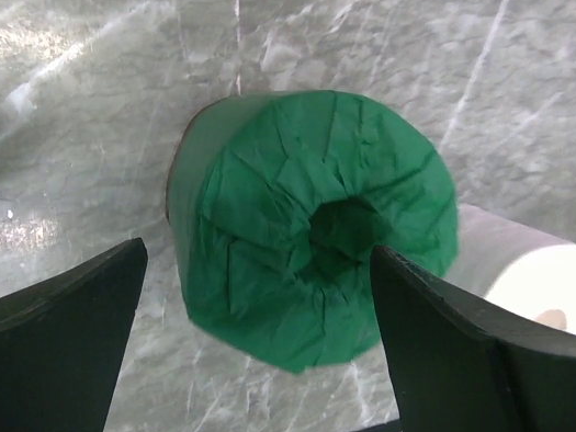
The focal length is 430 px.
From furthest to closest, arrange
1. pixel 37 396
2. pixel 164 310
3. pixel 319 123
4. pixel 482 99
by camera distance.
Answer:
pixel 482 99, pixel 164 310, pixel 319 123, pixel 37 396

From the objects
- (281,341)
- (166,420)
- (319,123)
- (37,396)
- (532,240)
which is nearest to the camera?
(37,396)

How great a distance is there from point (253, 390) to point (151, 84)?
216 millimetres

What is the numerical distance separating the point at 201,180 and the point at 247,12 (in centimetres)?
13.4

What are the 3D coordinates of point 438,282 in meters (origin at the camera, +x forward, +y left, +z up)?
(0.108, -0.037, -0.016)

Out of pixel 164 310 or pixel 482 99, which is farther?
pixel 482 99

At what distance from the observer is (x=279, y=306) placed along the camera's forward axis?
16.3cm

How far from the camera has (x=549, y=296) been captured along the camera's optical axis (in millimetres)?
233

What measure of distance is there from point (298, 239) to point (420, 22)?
196 mm

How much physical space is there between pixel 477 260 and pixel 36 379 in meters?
0.21

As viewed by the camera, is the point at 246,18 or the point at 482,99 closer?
the point at 246,18

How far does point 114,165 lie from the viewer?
0.756ft

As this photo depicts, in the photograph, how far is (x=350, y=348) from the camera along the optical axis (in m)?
0.18

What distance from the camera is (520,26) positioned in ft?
0.99

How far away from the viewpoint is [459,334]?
7.9 centimetres

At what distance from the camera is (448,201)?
6.90 inches

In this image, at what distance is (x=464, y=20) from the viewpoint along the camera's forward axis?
0.936 feet

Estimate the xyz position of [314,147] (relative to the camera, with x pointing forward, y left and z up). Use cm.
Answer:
(14.7, -0.9, 2.4)

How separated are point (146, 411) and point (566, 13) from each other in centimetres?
40.8

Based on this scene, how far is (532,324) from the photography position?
84 millimetres

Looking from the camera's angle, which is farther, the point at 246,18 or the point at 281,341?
the point at 246,18

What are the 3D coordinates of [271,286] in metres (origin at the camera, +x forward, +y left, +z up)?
(0.158, 0.006, -0.026)

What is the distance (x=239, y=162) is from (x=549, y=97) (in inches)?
11.66
